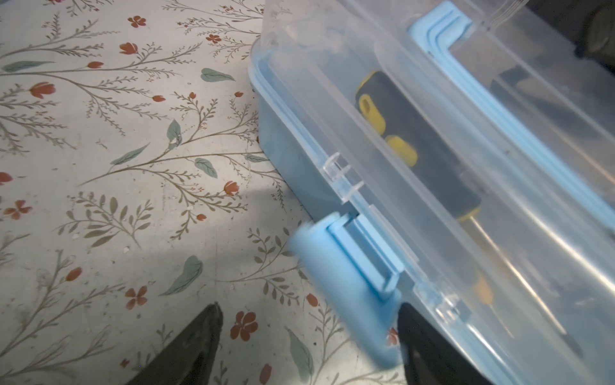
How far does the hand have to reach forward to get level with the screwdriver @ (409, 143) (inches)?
around 1.4 inches
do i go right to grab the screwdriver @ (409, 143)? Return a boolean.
true
